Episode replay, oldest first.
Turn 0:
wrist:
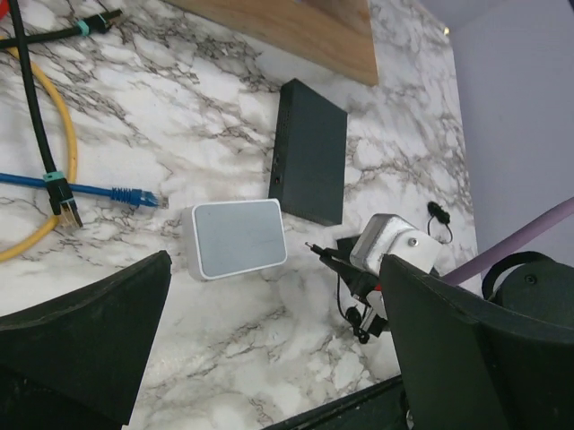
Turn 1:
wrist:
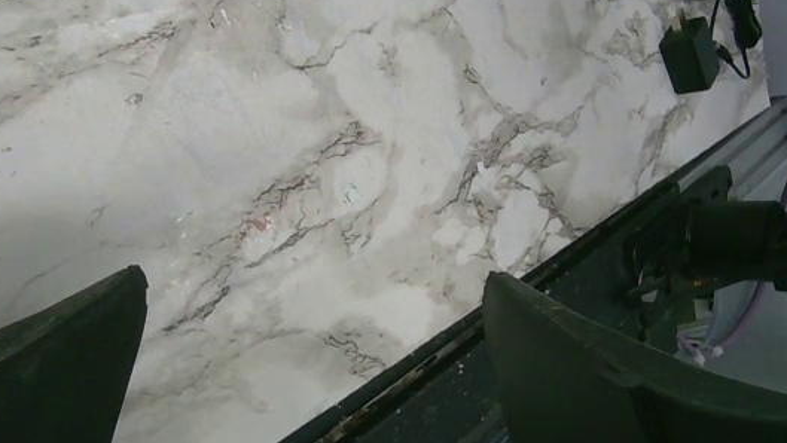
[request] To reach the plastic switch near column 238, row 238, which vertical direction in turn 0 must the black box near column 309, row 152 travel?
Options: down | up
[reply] down
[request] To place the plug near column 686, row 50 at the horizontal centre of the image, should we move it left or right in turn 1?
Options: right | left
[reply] left
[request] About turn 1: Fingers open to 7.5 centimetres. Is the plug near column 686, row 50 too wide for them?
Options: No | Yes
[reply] No
